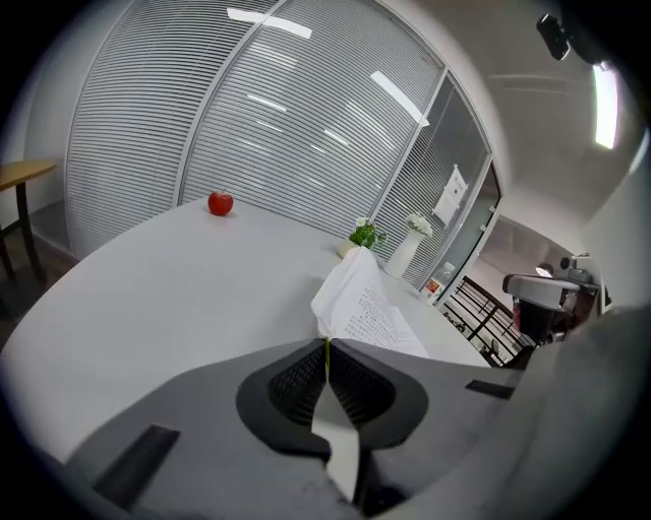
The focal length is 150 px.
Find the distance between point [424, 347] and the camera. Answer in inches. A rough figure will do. 11
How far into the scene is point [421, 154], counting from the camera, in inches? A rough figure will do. 34
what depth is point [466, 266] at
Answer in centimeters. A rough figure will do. 191
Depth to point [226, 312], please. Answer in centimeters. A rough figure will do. 18
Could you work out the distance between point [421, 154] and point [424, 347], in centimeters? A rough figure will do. 123
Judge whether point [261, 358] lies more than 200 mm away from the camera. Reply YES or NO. NO
